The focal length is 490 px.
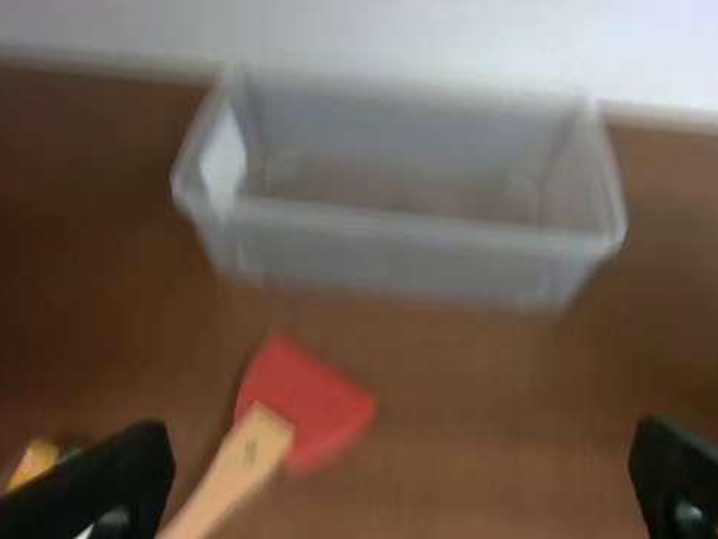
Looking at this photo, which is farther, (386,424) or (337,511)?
(386,424)

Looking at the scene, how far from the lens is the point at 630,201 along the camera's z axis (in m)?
0.471

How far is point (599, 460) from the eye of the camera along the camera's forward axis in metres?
0.317

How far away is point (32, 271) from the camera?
1.377 feet

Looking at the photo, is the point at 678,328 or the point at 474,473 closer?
the point at 474,473

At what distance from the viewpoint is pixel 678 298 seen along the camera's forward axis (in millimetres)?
398

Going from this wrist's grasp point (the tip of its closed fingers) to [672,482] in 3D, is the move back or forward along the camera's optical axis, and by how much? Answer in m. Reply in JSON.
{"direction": "back", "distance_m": 0.017}

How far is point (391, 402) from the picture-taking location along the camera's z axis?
346mm

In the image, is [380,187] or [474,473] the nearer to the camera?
[474,473]

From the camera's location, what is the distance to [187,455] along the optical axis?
12.83 inches

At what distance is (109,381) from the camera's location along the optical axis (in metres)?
0.359

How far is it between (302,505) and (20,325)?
0.841 ft

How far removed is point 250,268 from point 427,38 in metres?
0.340

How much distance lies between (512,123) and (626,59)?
0.208 metres

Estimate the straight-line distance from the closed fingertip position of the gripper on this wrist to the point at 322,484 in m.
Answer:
0.244

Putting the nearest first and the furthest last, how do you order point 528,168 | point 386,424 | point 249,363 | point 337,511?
point 337,511 → point 386,424 → point 249,363 → point 528,168

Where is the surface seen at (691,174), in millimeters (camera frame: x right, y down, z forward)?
(365, -104, 498)

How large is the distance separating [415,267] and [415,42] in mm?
320

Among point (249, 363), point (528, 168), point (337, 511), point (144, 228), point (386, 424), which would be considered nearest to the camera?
point (337, 511)

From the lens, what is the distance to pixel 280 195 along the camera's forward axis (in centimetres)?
47.4

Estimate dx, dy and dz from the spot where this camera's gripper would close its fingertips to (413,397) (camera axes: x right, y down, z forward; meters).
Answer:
(0.032, 0.058, 0.252)

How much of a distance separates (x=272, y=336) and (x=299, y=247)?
2.73 inches

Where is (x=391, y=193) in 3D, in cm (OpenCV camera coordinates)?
(3.2, -7.4, 47.5)

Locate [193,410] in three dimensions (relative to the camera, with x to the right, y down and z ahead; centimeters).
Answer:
(-11.2, 9.7, 34.4)

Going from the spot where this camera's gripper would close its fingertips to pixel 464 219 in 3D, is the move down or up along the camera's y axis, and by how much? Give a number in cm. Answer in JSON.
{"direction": "up", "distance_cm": 8.1}

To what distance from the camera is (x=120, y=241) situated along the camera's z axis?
0.439 meters

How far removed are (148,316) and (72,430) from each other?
93 millimetres
